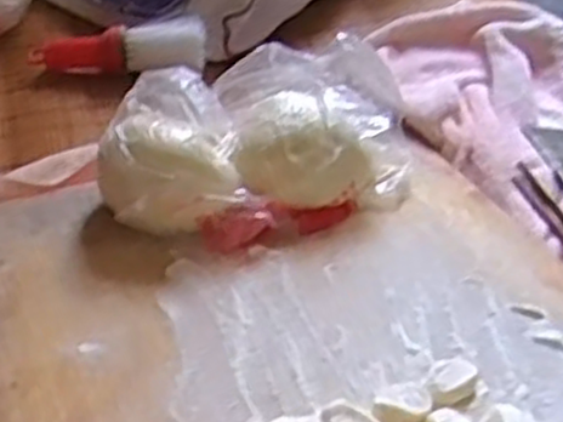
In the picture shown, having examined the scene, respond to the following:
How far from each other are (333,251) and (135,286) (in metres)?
0.137

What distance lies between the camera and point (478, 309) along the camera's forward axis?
0.582 metres

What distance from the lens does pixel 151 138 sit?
0.603 meters

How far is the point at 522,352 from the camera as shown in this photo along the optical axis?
551 millimetres

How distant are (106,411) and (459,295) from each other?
236 millimetres

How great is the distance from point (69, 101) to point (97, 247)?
9.90 inches

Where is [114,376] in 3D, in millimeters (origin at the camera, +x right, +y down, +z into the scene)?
(-96, 96, 507)

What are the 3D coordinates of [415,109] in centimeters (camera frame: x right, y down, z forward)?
(10.2, -8.1, 76.7)

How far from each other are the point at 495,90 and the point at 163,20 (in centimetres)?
29.9

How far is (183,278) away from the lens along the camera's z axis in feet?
1.925

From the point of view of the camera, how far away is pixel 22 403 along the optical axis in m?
0.483

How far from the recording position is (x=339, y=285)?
594 millimetres

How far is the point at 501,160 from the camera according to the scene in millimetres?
729

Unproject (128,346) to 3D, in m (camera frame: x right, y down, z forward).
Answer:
(-0.092, 0.081, 0.530)

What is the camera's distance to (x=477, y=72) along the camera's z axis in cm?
84.9

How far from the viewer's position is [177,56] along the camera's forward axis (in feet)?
2.771
